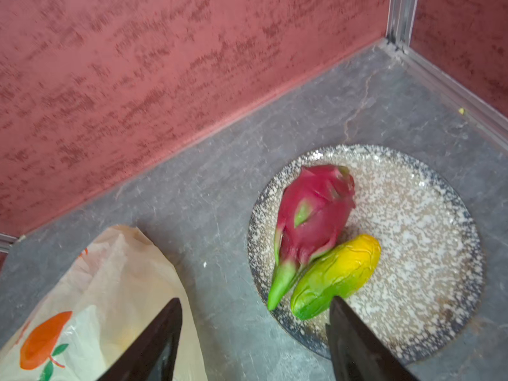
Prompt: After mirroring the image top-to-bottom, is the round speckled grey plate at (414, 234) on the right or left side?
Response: right

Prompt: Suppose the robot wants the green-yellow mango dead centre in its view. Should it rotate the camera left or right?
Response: right

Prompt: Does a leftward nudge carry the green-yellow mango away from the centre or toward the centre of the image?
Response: toward the centre

